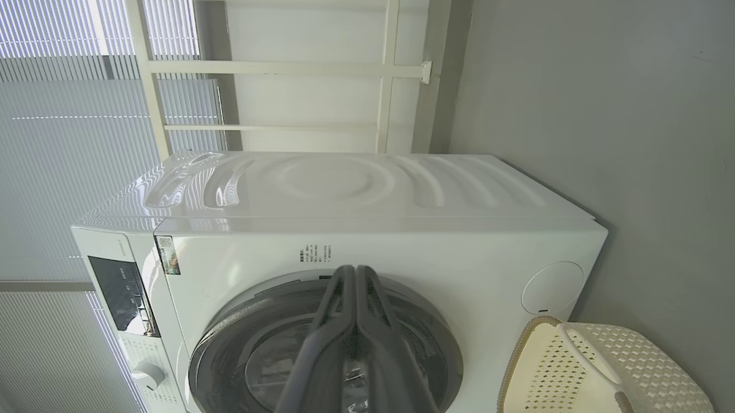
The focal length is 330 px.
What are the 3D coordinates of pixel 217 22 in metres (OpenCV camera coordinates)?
(-0.478, -0.589, 1.046)

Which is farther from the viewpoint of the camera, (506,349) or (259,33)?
(259,33)

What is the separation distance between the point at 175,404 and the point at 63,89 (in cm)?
113.1

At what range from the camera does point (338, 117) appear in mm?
1180

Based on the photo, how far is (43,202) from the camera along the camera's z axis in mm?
1174

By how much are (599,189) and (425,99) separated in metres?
0.719

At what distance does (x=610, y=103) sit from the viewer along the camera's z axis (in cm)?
53.9

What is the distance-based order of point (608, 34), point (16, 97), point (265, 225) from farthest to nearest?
point (16, 97) > point (608, 34) > point (265, 225)

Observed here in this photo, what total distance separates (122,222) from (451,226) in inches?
18.49

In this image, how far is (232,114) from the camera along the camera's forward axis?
113.2 centimetres

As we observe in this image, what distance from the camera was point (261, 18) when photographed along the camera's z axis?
105.7cm

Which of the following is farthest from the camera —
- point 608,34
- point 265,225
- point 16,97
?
point 16,97

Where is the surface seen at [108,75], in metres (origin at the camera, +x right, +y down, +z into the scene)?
(-0.863, -0.440, 1.051)

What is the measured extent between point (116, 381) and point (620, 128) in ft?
7.280

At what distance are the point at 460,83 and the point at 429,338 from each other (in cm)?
86.4

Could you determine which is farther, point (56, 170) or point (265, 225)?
point (56, 170)

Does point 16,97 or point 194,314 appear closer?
point 194,314

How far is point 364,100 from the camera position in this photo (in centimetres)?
116.8

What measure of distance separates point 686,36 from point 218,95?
113.2 cm

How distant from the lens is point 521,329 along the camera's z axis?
57.8cm

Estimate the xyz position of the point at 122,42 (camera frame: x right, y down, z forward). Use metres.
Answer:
(-0.790, -0.533, 1.020)

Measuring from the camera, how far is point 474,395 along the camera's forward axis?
648mm

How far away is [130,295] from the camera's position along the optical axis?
46.7cm
